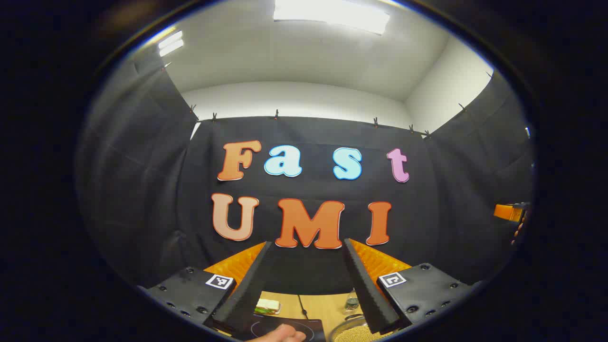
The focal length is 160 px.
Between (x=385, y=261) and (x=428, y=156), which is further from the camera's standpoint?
(x=428, y=156)

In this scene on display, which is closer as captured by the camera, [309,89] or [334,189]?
[334,189]

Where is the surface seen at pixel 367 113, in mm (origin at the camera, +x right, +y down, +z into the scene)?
(1033, -1083, 2118)

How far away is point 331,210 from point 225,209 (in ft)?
1.865

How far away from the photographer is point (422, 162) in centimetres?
81.9

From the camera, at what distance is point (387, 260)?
0.086m

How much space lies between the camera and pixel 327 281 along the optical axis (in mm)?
641

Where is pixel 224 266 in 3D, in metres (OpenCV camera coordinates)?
(-0.059, 0.081, 0.082)

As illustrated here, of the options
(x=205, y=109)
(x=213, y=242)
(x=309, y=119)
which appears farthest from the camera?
(x=205, y=109)

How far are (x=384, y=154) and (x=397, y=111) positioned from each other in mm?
2092

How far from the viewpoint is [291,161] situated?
0.852 metres

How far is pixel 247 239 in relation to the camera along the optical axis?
0.710m

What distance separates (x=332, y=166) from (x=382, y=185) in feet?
1.017

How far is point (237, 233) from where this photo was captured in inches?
27.76

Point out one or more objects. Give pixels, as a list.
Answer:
- cooktop (313, 326)

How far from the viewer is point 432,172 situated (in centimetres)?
78.6

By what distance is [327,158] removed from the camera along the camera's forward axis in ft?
2.803

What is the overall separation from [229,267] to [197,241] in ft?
3.013
